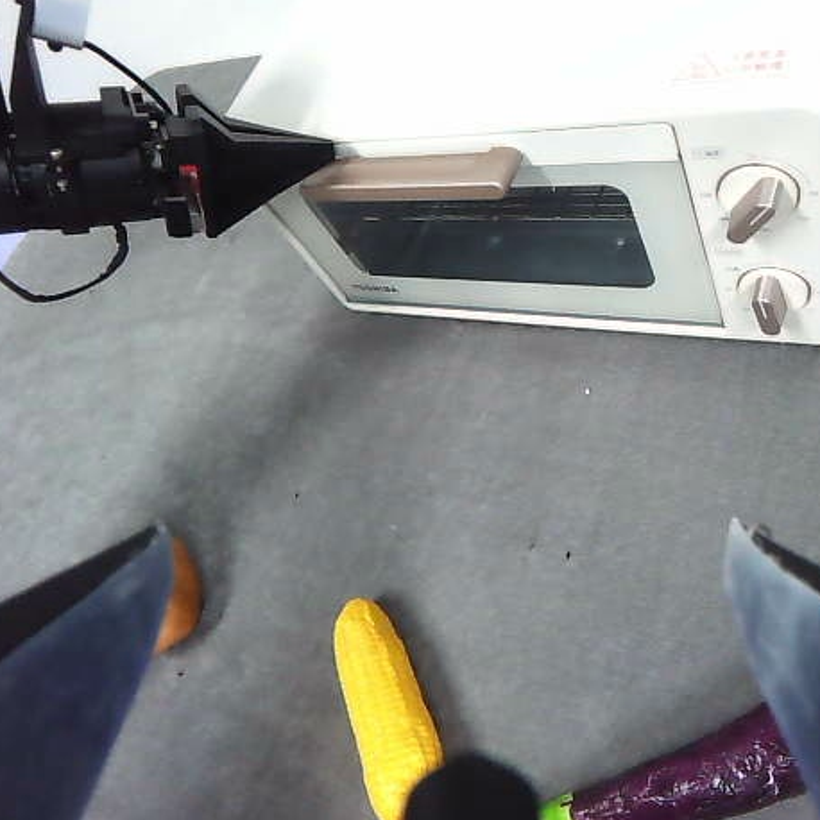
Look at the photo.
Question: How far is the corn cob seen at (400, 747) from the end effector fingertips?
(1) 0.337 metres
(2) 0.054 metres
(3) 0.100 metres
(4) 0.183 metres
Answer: 1

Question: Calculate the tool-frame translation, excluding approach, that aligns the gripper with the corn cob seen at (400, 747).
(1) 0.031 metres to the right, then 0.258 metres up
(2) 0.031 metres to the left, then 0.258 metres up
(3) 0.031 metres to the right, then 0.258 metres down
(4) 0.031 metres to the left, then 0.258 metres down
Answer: 4

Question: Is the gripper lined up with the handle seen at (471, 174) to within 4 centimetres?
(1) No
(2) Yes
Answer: 2

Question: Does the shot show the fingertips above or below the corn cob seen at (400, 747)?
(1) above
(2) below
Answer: 1

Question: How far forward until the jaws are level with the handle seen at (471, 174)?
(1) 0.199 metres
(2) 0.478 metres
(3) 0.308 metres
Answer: 3

